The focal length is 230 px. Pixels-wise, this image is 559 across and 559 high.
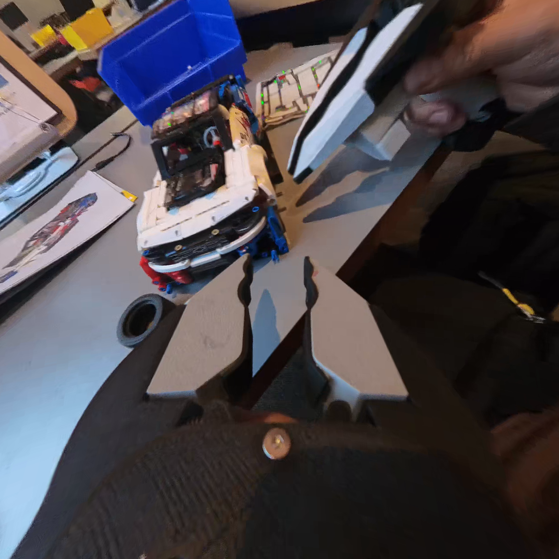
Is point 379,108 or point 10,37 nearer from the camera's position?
point 379,108

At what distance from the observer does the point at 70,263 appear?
0.972ft

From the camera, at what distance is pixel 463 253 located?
483 mm

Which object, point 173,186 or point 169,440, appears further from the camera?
point 173,186

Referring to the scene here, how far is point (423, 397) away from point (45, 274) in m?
0.419

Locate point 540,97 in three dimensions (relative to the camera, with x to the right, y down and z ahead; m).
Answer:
(0.155, -0.108, 0.139)

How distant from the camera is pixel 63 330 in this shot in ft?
0.771

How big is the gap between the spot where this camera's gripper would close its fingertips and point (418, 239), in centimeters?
88.6

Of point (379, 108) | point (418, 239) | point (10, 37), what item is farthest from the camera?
point (10, 37)

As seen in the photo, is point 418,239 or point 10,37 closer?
point 418,239

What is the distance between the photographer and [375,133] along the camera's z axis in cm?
15.7

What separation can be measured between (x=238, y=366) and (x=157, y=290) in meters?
0.182

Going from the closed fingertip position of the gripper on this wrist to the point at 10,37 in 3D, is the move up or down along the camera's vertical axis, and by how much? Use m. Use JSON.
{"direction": "up", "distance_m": 3.412}

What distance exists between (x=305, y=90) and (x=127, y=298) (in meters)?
0.347

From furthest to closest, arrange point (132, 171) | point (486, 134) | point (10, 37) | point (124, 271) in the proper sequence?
1. point (10, 37)
2. point (132, 171)
3. point (124, 271)
4. point (486, 134)

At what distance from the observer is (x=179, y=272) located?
185 millimetres

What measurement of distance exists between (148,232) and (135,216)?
0.490 ft

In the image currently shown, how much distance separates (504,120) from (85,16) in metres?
2.146

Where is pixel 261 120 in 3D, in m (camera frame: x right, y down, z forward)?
(-0.025, -0.217, 0.320)

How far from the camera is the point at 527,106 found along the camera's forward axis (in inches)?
5.78

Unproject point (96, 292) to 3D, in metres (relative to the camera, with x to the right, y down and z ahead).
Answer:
(-0.194, 0.014, 0.249)

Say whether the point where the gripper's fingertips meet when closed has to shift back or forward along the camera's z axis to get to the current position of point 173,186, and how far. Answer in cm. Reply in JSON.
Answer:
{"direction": "forward", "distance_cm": 5.1}

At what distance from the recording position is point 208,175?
18.9 centimetres

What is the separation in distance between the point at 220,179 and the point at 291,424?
0.181 metres

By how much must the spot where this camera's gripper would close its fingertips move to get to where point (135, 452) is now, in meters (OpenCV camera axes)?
(-0.029, 0.051, -0.104)

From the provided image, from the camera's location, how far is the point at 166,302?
0.186m

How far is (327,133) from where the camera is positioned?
0.149 metres
